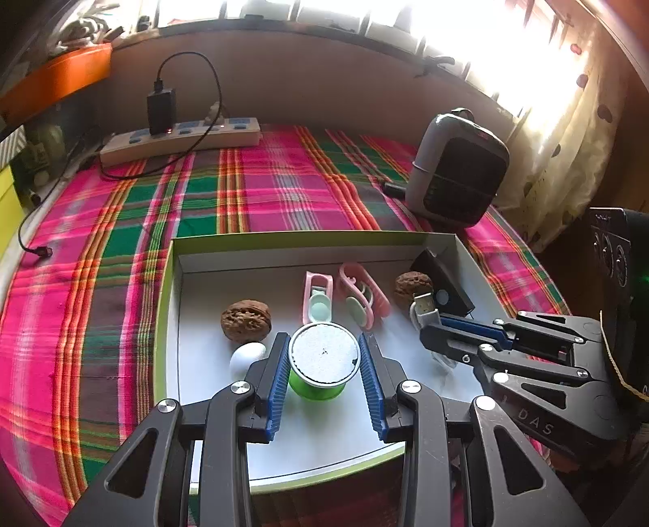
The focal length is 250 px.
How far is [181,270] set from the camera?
0.518ft

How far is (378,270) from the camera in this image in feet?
0.686

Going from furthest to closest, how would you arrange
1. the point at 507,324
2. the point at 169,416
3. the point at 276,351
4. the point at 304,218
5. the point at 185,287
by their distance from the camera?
the point at 304,218 → the point at 185,287 → the point at 507,324 → the point at 276,351 → the point at 169,416

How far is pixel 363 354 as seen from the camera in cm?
10.6

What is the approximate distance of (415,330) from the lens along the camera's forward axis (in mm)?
179

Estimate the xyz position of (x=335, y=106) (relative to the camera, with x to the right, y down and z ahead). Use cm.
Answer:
(2.4, -34.7, 42.9)

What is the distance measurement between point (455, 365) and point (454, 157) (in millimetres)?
207

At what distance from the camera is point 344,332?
0.118m

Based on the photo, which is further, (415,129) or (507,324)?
(415,129)

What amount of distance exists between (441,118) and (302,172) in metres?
0.180

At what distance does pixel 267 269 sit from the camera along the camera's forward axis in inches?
7.19

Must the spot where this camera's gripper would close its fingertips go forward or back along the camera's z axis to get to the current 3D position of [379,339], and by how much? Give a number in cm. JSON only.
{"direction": "forward", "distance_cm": 3.8}

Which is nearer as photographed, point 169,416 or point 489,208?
point 169,416

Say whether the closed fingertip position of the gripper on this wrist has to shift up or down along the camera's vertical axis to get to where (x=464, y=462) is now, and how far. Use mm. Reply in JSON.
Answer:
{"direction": "down", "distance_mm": 25}

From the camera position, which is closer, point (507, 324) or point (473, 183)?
point (507, 324)

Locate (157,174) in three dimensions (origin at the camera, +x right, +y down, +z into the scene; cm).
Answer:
(-20.6, -12.5, 24.0)

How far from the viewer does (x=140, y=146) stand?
0.247 meters

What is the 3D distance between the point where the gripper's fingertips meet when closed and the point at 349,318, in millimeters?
47

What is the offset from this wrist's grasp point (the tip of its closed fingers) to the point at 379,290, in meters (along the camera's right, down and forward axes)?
(0.039, -0.024, 0.043)

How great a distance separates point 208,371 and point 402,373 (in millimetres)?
107

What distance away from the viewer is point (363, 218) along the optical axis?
10.13 inches

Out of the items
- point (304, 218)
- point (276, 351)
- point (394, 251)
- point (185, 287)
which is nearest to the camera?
point (276, 351)

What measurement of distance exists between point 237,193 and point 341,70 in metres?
0.366

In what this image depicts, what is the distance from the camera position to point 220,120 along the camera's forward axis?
30.6cm

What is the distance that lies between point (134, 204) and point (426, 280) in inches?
11.50

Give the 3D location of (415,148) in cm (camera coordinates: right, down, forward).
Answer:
(21.0, -29.4, 49.7)

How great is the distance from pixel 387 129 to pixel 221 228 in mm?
471
